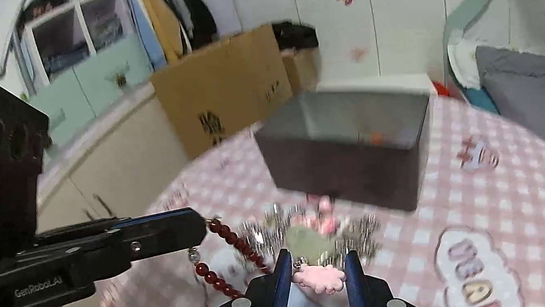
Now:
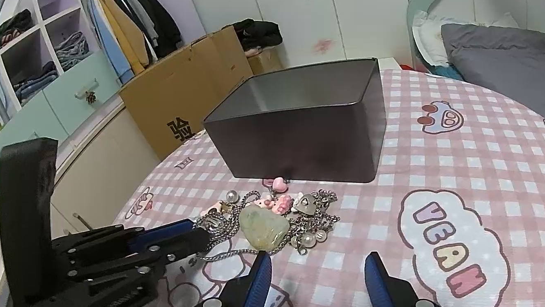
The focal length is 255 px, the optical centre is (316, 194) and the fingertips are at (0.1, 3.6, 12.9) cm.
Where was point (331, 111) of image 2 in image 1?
[386, 150]
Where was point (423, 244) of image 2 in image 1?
[454, 278]
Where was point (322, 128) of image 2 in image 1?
[376, 160]
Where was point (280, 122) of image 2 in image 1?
[333, 150]
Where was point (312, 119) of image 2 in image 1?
[365, 153]
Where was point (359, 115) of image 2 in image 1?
[412, 157]
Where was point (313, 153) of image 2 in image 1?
[361, 181]
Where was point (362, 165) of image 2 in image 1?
[407, 197]
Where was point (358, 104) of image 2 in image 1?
[413, 149]
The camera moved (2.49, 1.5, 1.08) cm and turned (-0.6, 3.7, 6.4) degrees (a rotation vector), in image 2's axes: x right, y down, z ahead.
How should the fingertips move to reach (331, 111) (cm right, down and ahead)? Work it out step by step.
In image 1: (386, 150)
Lens distortion: too large to triangulate
Depth by eye ≈ 15.3 cm
Right of the camera ≈ 0.9 cm
Down from the camera ≈ -5.2 cm
Offset = (right, down, depth) - fingertips = (0.9, -5.2, 15.3) - (0.1, 3.6, 12.9) = (0.8, -8.8, 2.4) cm
Between the fingers? no
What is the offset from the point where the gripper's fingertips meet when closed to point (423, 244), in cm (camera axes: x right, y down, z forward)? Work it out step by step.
In image 1: (454, 278)
Lens distortion: too large to triangulate
Depth by eye ≈ 14.3 cm
Right of the camera ≈ 6.5 cm
Down from the camera ≈ 3.0 cm
Offset = (right, down, depth) - fingertips = (6.5, 3.0, 14.3) - (0.1, 3.6, 12.9) = (6.4, -0.6, 1.4) cm
Between the fingers? no
